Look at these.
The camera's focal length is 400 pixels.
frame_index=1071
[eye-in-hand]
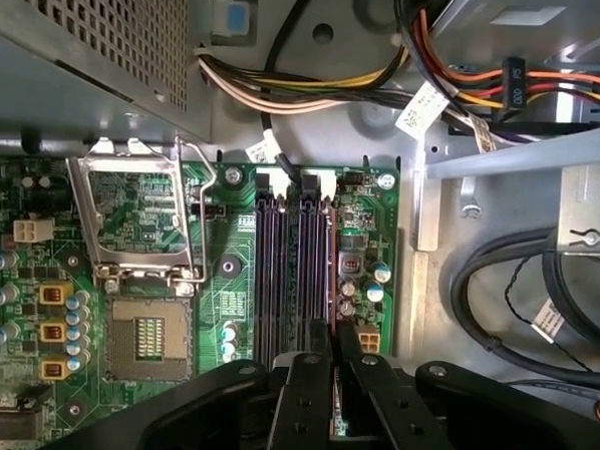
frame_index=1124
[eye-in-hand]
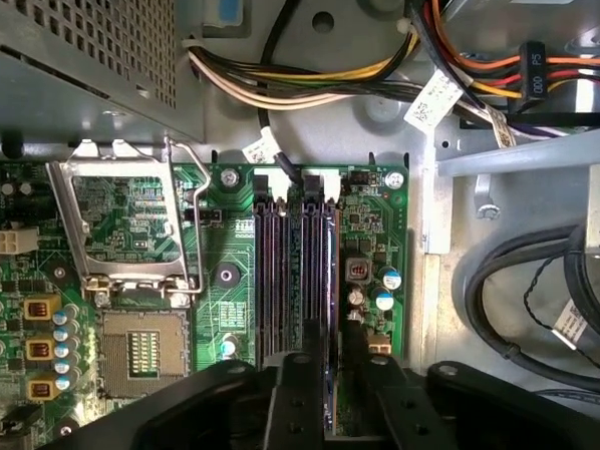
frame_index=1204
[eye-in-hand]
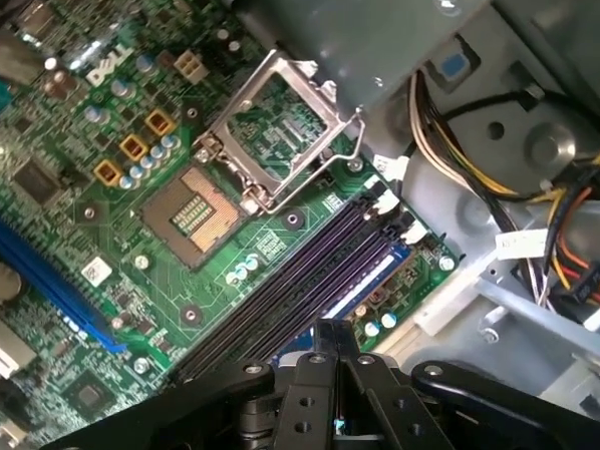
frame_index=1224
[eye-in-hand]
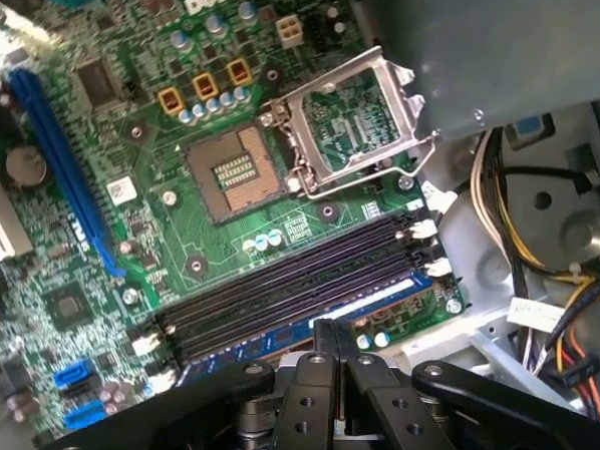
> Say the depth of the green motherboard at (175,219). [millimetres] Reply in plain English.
Its depth is about 207 mm.
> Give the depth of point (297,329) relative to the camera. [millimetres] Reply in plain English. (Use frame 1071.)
It's roughly 186 mm from the lens.
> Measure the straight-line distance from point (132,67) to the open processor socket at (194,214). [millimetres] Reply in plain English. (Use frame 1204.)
They're about 81 mm apart.
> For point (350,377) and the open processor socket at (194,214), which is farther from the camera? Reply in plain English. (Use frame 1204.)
The open processor socket at (194,214).
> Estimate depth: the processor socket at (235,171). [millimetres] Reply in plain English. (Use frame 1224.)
The depth is 205 mm.
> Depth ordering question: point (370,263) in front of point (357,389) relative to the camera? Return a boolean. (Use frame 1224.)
False
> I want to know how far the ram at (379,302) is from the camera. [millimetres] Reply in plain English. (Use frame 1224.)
Maybe 183 mm.
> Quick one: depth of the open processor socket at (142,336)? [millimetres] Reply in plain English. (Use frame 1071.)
It's about 193 mm away.
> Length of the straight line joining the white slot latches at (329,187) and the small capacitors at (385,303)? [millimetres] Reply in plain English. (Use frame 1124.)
I get 56 mm.
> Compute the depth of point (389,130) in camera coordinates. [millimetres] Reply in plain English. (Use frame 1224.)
Roughly 204 mm.
